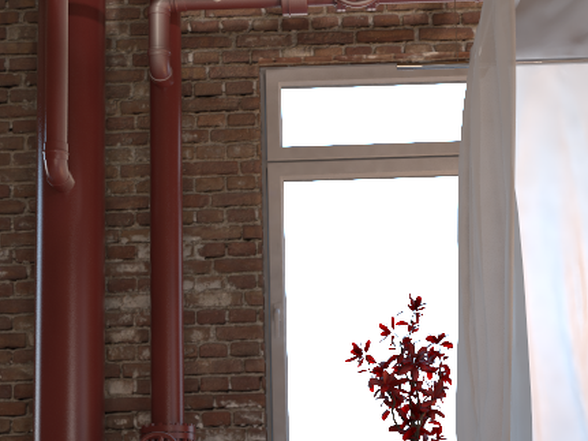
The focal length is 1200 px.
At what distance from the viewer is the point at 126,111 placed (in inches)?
194

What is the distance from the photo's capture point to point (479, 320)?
3.06m

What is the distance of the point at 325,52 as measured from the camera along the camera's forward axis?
4954mm

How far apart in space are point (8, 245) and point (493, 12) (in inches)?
98.8

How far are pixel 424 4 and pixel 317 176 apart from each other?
83cm

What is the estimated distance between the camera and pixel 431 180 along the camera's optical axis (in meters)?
4.88

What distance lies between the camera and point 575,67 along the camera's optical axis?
3511 millimetres

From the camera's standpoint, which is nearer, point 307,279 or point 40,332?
point 40,332

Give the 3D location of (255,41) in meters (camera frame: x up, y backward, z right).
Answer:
(0.71, -4.98, -0.15)

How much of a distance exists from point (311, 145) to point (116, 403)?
4.26ft

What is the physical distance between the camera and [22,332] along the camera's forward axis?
4.69 m

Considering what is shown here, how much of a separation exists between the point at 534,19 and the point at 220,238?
179 cm

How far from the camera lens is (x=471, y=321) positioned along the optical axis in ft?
10.2

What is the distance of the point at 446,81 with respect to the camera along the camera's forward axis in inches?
197

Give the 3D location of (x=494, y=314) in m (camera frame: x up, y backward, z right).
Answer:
(-0.23, -2.93, 0.49)

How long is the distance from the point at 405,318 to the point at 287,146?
85cm

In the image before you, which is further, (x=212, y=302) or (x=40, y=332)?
(x=212, y=302)

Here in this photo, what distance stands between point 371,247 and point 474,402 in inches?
70.4

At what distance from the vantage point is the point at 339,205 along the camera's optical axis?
4.87 meters

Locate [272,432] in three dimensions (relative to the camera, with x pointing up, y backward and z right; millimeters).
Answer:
(-831, -4684, -84)

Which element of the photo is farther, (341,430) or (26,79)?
(26,79)
